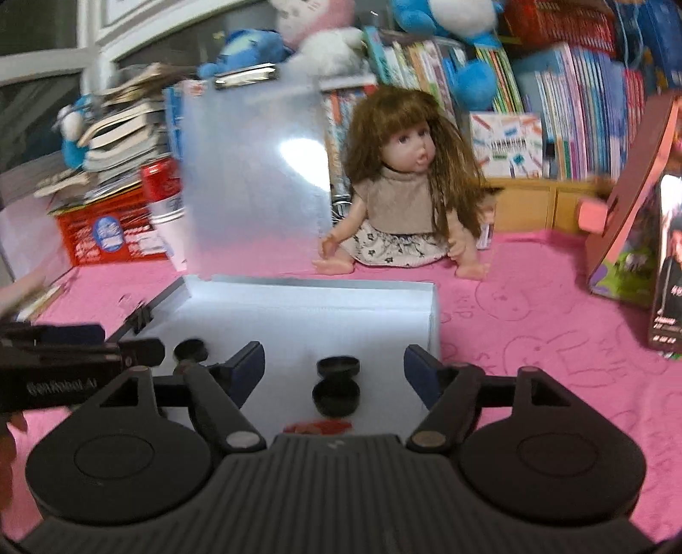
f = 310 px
Point <229, 191> has a depth from the camera of 0.436 metres.
Measured in 3D, the distance from point <81, 381> to point <308, 157> is 0.392 metres.
The camera sees point <217, 41> at a depth of 0.550 metres.
Measured in 3D, the distance from point <266, 423> to point <229, 191> is 0.342 metres.
Of point <266, 423> and point <308, 157>, the one sitting further away is point <308, 157>.
